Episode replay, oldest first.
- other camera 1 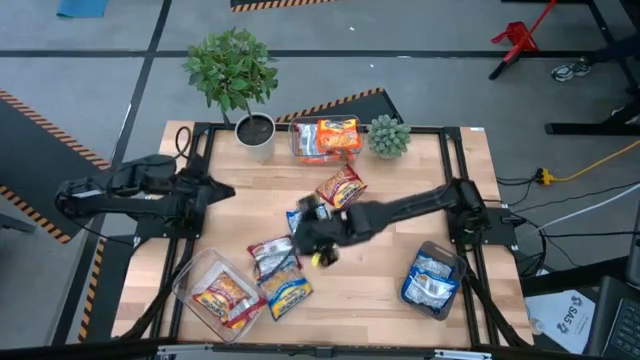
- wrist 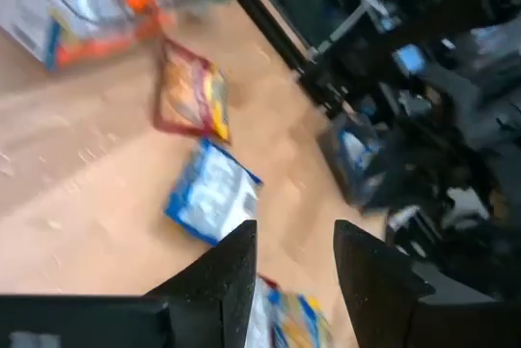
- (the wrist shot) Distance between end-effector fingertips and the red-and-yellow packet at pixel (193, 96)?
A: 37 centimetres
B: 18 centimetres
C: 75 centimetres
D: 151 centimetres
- A
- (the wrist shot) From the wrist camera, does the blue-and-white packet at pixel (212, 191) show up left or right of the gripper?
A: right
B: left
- B
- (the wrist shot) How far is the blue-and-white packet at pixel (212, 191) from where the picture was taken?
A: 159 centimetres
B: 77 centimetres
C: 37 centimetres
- C
